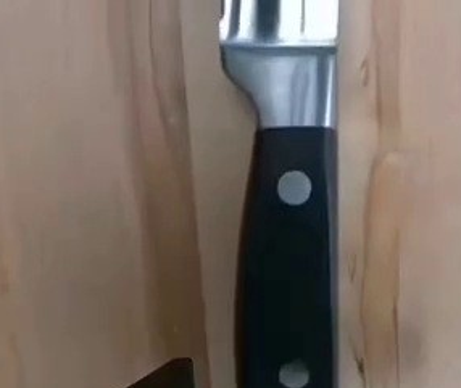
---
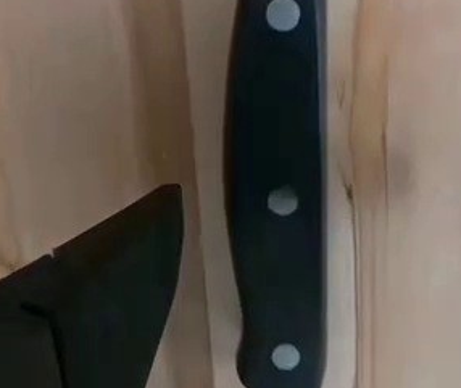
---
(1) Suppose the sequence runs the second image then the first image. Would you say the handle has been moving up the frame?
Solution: no
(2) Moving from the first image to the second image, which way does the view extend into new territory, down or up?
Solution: down
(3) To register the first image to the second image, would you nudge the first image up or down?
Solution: up
